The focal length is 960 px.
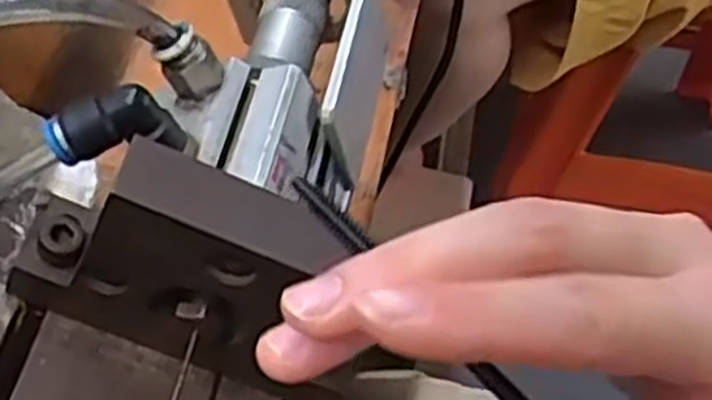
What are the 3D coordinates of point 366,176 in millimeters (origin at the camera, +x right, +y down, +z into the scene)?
(4, -9, 381)

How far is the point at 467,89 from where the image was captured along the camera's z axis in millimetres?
833

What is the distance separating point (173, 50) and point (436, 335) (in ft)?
0.433

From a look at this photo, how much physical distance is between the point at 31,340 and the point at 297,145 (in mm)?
96

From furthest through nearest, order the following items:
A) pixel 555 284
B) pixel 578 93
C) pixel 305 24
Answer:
1. pixel 578 93
2. pixel 305 24
3. pixel 555 284

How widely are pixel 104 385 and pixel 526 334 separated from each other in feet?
0.480

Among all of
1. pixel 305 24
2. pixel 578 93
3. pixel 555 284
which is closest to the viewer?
pixel 555 284

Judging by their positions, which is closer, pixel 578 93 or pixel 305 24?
pixel 305 24

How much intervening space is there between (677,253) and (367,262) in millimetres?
69

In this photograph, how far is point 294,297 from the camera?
18.2cm

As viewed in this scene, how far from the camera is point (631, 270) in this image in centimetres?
20.1

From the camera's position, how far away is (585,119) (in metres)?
1.172

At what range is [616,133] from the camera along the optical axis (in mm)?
1425

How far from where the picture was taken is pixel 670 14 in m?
0.806

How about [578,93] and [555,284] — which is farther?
[578,93]

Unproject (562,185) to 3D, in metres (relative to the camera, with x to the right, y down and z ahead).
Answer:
(0.251, -0.017, 1.189)

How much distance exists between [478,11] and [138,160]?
52.9cm

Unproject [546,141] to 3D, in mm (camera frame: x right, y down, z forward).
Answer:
(234, -72, 1204)

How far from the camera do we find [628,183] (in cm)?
118.8

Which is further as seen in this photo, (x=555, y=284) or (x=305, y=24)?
(x=305, y=24)

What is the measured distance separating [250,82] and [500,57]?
1.792ft

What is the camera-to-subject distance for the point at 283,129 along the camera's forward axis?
27.2cm

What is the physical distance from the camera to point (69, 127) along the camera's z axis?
0.242 metres
